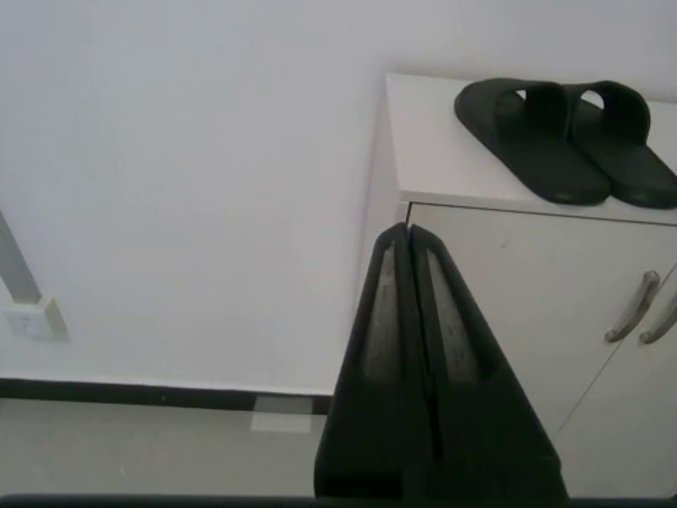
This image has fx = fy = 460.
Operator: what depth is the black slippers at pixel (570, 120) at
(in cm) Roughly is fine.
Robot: about 34 centimetres
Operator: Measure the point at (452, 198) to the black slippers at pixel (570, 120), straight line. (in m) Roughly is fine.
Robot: about 0.14 metres
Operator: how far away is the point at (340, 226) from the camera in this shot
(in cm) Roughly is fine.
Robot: about 59 centimetres
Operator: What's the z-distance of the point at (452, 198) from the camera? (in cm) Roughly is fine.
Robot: about 28 centimetres
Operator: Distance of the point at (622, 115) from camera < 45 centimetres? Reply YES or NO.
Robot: YES
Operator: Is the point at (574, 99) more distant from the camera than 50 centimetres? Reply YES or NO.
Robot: NO
